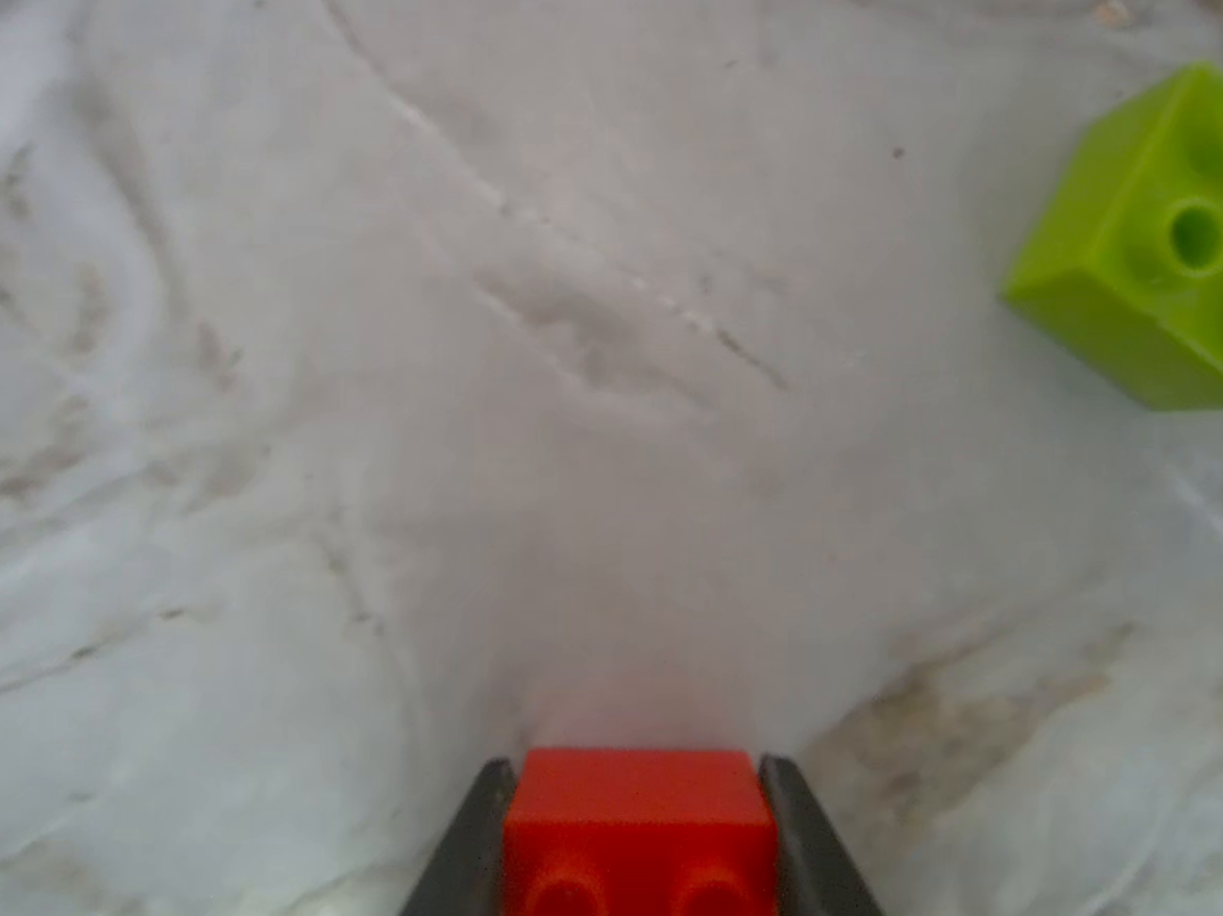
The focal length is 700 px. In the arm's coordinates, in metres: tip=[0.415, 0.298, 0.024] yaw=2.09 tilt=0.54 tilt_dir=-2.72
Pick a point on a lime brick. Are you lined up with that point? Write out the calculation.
Lime brick: at (1207, 226)
Spot straight below the gripper: (644, 798)
Error right in the picture ≈ 0.068 m
Error up in the picture ≈ 0.069 m
Picture right, in the arm's axes = (cos(yaw), sin(yaw)) = (cos(2.09), sin(2.09)) = (-0.496, 0.868)
Picture up, in the arm's axes = (-sin(yaw), cos(yaw)) = (-0.868, -0.496)
Move = error right · picture right + error up · picture up = 0.068 · (-0.496, 0.868) + 0.069 · (-0.868, -0.496) = (-0.094, 0.025) m
Target = tip + move = (0.415, 0.298) + (-0.094, 0.025) = (0.321, 0.323) m
Distance to move = √((-0.094)² + 0.025²) = 0.097 m
Lined up (within 0.02 m)? 0.097 ≥ 0.02, so no
